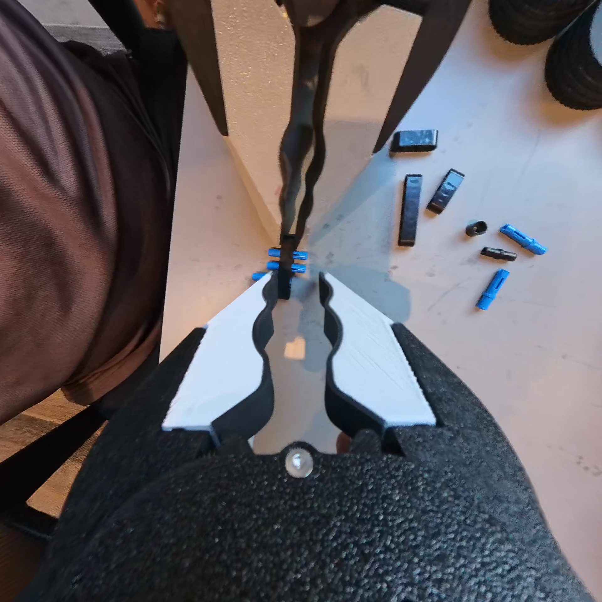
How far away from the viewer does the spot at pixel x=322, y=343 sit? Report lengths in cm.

16.2

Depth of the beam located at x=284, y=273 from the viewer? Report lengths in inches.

6.0

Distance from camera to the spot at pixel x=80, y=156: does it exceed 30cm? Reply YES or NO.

NO

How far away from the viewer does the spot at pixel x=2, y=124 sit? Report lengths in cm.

14.6

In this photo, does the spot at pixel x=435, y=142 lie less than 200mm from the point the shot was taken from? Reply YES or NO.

YES

